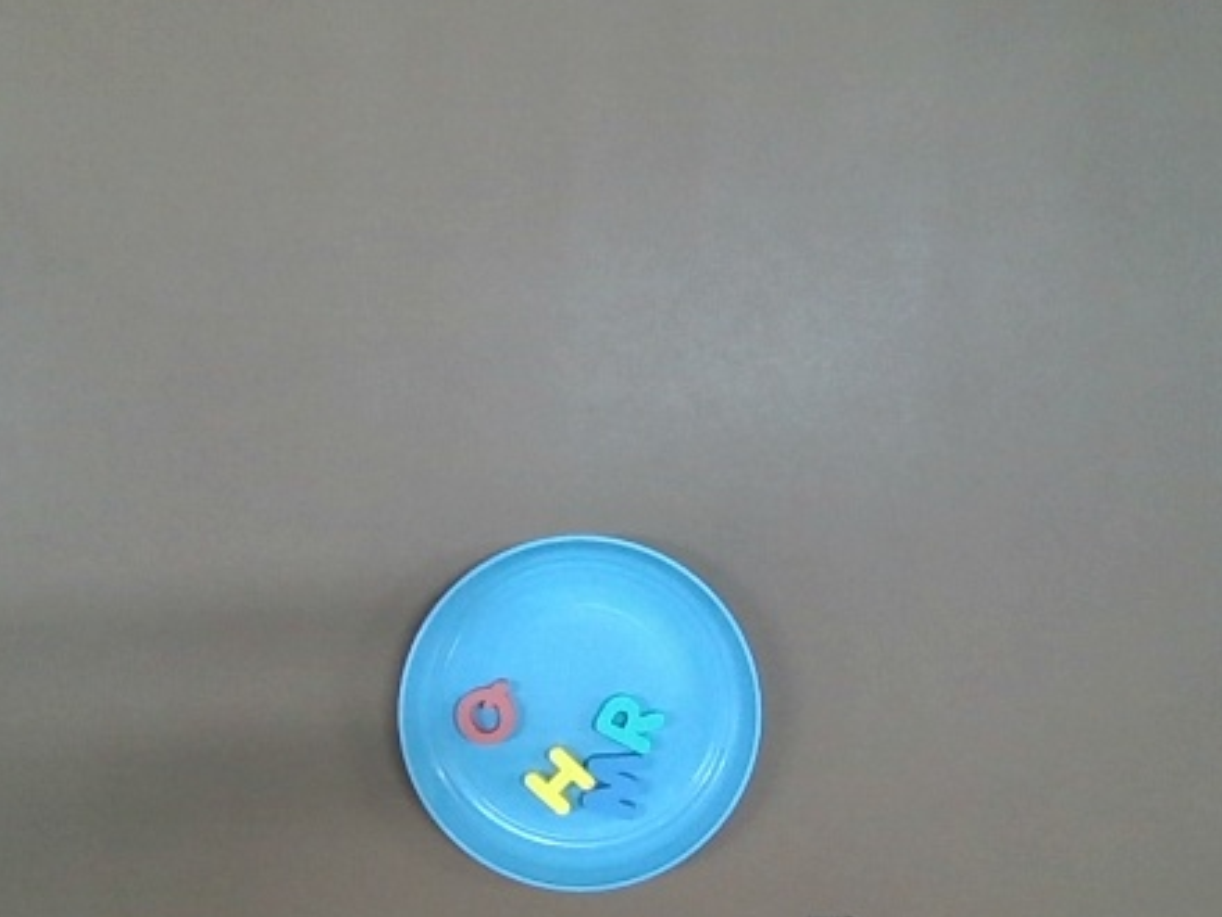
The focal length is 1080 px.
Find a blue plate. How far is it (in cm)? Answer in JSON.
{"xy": [576, 682], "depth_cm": 60.2}
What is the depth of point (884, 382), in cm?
58.9
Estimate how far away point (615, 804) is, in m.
0.606
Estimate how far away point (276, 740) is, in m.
0.611
